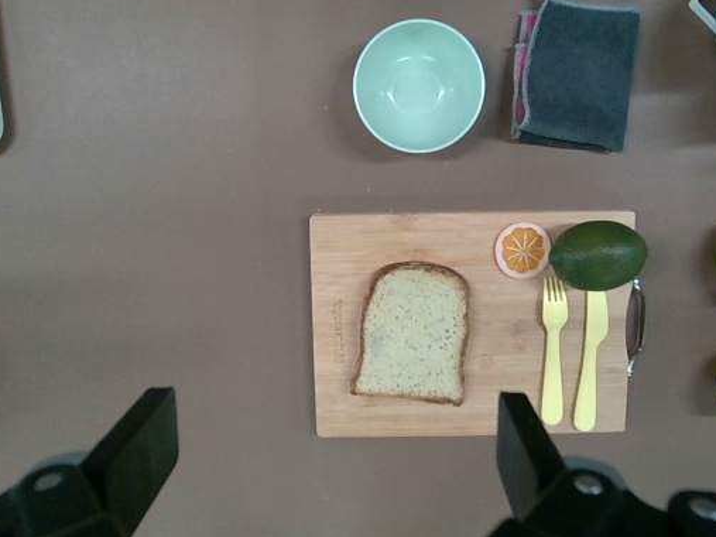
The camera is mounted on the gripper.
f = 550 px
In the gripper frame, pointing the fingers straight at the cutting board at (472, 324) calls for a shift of 11 cm to the right and 11 cm down.
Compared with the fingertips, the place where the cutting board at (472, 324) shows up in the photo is higher.
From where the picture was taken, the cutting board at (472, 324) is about 57 cm away.
